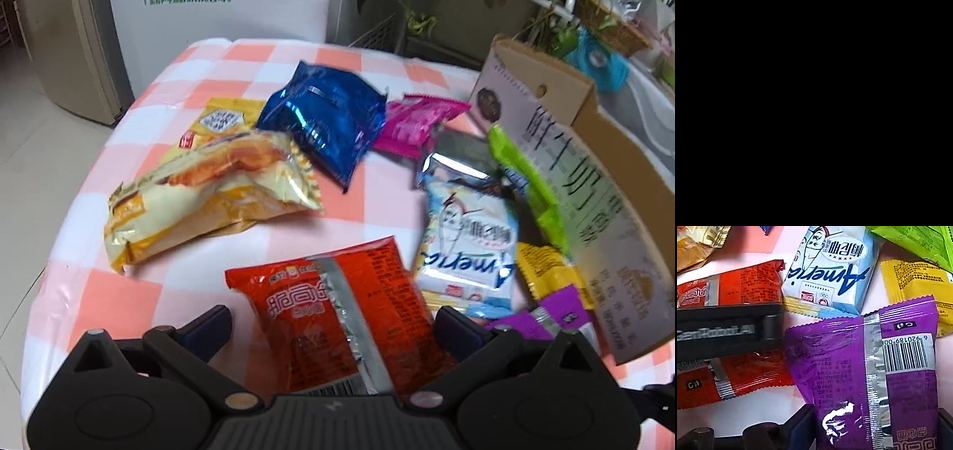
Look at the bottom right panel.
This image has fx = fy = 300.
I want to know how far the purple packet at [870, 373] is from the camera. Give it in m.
0.120 meters

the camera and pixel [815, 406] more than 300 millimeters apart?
no

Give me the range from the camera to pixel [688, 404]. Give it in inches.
7.5 inches

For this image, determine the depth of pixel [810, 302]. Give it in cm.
20.1 centimeters

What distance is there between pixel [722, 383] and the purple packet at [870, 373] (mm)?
108 millimeters

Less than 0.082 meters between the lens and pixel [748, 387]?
no

